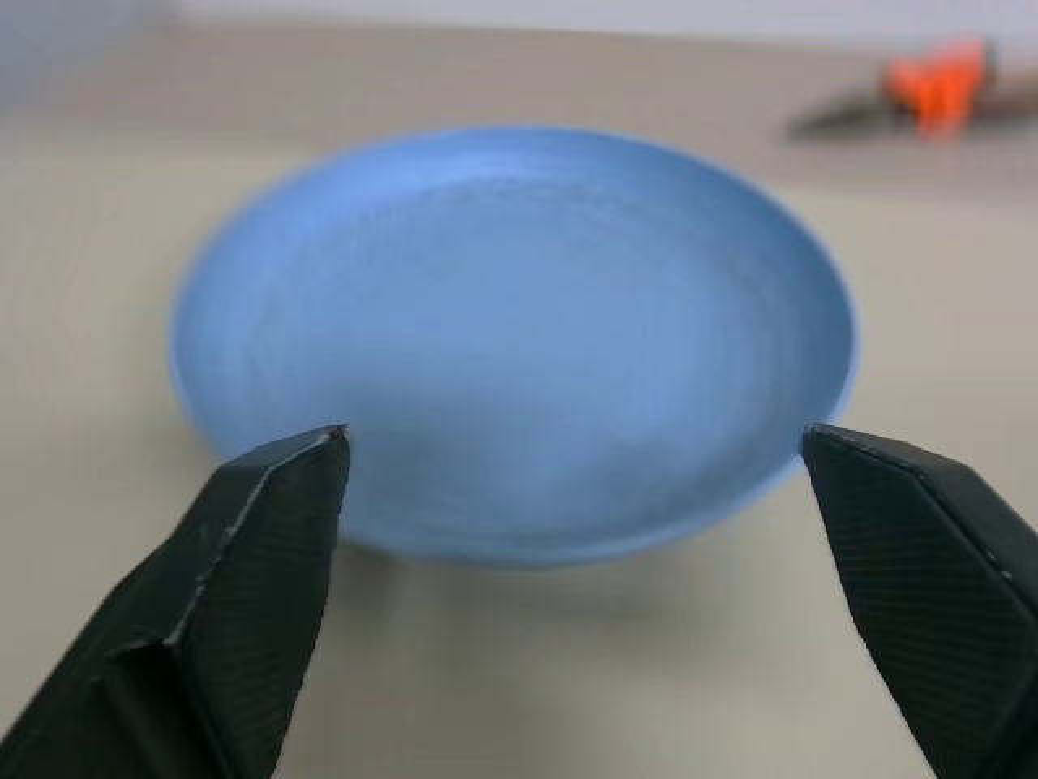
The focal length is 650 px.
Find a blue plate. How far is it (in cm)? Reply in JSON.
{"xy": [514, 331], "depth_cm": 20.2}
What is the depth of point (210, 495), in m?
0.073
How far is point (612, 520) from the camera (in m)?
0.151
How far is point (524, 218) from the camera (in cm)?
24.0
